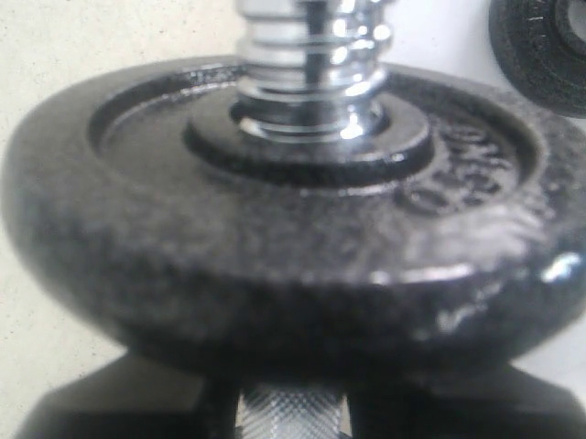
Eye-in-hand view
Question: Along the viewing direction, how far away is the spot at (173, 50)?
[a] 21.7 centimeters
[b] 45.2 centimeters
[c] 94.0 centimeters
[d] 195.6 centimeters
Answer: [a] 21.7 centimeters

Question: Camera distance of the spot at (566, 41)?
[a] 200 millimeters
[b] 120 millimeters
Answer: [a] 200 millimeters

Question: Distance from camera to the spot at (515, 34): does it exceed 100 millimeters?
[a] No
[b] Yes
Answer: [b] Yes

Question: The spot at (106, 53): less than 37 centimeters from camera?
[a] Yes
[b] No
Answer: [a] Yes

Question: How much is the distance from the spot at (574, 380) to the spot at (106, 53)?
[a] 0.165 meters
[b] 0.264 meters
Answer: [b] 0.264 meters

